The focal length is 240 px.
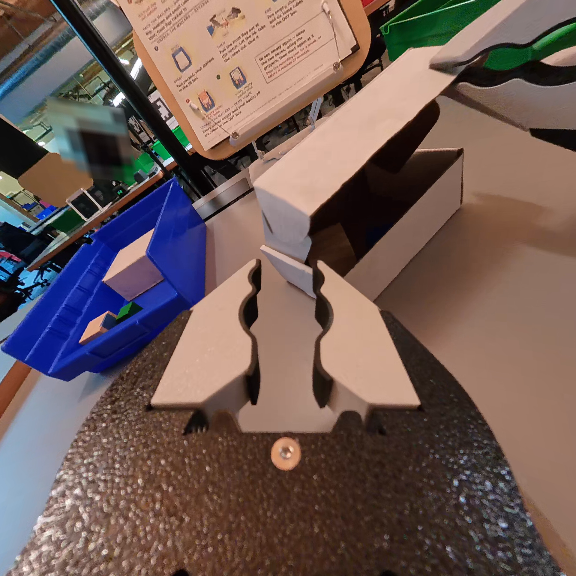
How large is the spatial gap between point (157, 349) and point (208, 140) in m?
0.45

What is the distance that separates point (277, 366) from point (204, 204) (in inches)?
20.94

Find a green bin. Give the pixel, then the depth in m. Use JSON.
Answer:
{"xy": [436, 28], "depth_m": 0.320}

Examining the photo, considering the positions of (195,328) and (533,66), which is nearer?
(195,328)

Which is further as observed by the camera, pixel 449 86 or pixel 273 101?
pixel 273 101

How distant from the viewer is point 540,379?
128 mm

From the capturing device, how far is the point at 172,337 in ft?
0.27

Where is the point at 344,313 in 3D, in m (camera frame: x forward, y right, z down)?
(0.094, 0.022, 0.010)

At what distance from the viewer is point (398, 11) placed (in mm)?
1378

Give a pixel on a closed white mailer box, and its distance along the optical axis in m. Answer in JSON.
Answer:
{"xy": [134, 268], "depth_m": 0.405}

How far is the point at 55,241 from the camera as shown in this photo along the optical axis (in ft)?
6.21

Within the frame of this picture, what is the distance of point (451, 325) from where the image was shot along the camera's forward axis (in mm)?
166

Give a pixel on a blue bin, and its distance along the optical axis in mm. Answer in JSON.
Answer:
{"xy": [177, 237], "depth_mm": 335}

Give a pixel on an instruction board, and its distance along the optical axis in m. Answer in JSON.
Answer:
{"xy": [249, 62], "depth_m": 0.388}

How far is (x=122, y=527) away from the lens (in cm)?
4.1

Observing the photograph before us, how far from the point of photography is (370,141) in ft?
0.43

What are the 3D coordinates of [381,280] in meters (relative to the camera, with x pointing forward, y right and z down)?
(0.196, 0.076, -0.006)

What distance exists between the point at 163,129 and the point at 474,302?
90.1 centimetres

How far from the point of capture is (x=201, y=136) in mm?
418

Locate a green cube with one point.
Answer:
(127, 311)

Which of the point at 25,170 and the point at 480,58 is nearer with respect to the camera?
the point at 480,58

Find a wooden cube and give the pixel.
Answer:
(93, 332)

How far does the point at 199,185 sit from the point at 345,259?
2.639 ft
